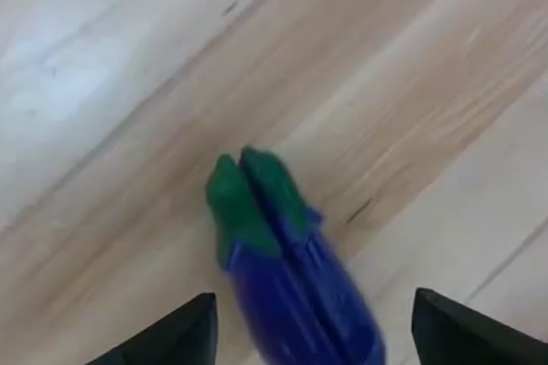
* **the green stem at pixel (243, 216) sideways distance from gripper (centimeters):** left by 1.7
